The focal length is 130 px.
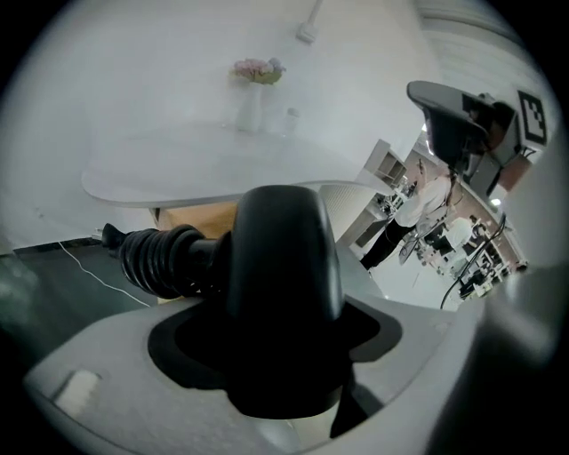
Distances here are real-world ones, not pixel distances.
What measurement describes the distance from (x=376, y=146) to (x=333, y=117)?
0.62 metres

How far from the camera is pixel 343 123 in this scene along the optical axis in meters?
0.74

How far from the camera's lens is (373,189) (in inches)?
17.95

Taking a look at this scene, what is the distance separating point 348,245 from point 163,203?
5.180 feet

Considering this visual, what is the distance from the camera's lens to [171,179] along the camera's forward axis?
14.1 cm

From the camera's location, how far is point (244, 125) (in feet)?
1.55

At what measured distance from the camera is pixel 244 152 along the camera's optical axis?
10.92 inches

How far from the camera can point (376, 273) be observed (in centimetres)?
155.1

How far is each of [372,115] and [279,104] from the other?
778 mm

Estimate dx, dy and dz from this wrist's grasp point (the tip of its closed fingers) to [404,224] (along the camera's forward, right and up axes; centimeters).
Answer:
(94.3, 120.8, 6.1)

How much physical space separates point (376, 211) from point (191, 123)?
1617 mm

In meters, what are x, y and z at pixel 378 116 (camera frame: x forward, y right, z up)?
(0.762, 0.776, 0.874)

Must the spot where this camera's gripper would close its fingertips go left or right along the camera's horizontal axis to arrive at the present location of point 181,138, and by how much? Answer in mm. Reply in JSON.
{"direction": "left", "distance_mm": 274}

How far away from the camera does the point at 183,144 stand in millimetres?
240

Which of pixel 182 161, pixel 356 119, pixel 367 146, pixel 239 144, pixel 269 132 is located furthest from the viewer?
pixel 367 146

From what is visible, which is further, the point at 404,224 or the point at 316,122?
the point at 404,224

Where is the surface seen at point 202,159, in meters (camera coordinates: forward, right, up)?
(0.202, -0.140, 0.116)

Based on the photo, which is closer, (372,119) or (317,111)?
(317,111)

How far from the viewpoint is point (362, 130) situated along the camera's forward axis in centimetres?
81.8

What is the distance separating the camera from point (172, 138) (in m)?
0.26

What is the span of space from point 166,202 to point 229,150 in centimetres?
20.6

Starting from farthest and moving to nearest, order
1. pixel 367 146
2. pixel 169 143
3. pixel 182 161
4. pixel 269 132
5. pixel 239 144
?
pixel 367 146, pixel 269 132, pixel 239 144, pixel 169 143, pixel 182 161

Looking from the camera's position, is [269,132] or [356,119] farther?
[356,119]

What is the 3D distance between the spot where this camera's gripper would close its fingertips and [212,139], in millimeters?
402

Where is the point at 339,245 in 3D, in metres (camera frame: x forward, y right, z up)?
(1.318, 0.594, -0.213)

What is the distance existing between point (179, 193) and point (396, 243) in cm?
176.1
